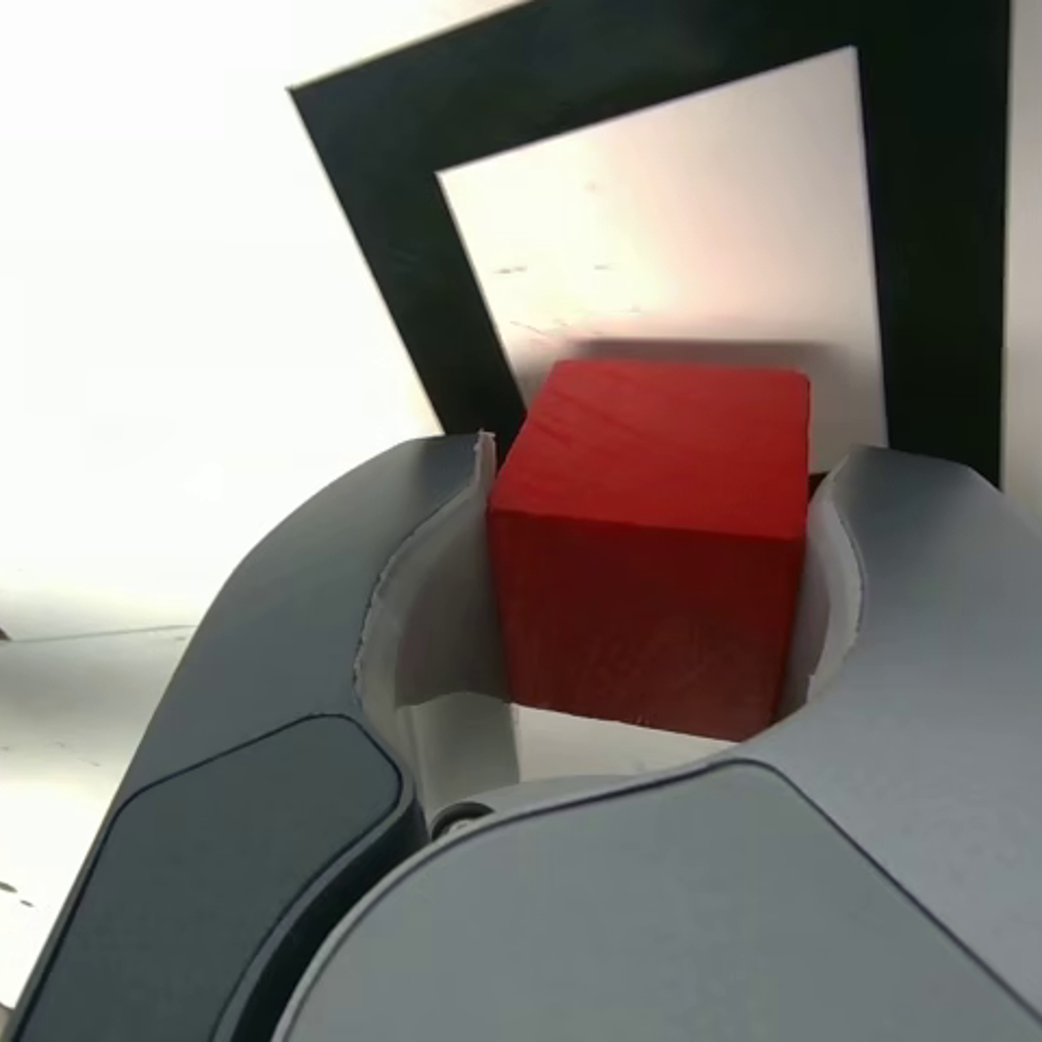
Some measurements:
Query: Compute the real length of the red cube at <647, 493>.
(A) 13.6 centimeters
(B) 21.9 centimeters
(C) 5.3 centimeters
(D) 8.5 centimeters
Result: C
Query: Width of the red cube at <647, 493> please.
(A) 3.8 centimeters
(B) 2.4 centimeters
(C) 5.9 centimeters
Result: A
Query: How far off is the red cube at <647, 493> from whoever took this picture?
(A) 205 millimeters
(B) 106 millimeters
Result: B
